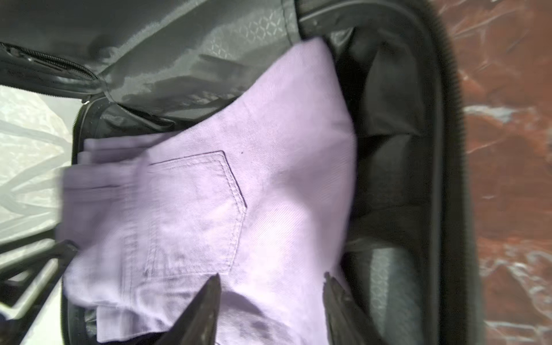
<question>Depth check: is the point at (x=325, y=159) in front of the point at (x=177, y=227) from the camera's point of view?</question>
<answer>yep</answer>
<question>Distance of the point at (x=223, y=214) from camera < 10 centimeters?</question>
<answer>nope</answer>
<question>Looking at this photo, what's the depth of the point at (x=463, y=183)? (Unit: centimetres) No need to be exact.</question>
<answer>The point at (x=463, y=183) has a depth from the camera of 7 centimeters.</answer>
